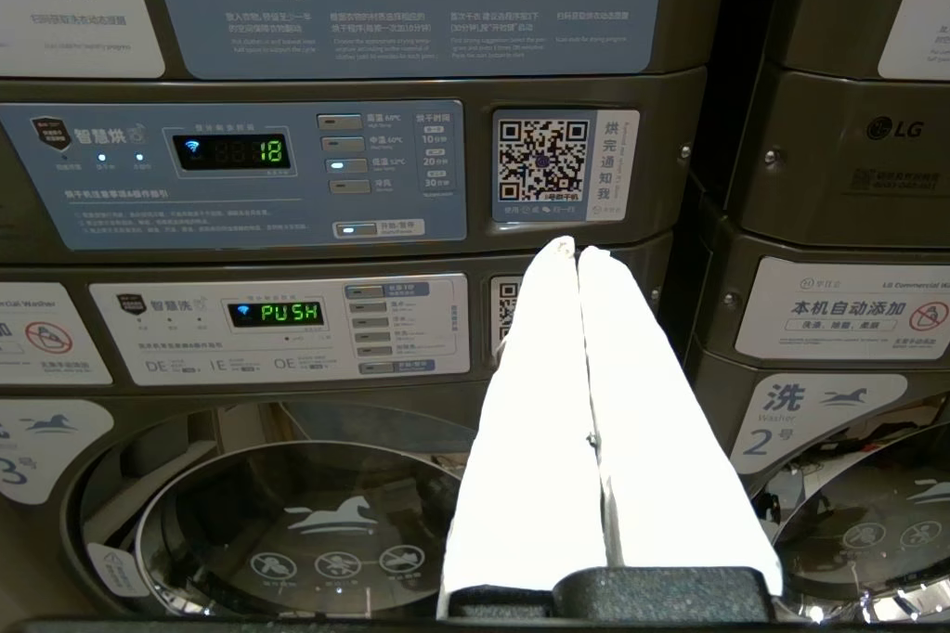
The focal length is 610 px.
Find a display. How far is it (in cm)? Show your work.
Pixel: (208, 151)
Opposite edges: (177, 153), (287, 150)
Size in pixels = √((287 − 177)² + (153 − 150)²) = 110 px
True size ≈ 6.8 cm
Distance = focal length × true size ÷ size in pixels = 610 × 6.8 ÷ 110 = 37.7 cm
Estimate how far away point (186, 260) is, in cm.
42.9
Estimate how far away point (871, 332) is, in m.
0.53
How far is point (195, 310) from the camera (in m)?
0.46
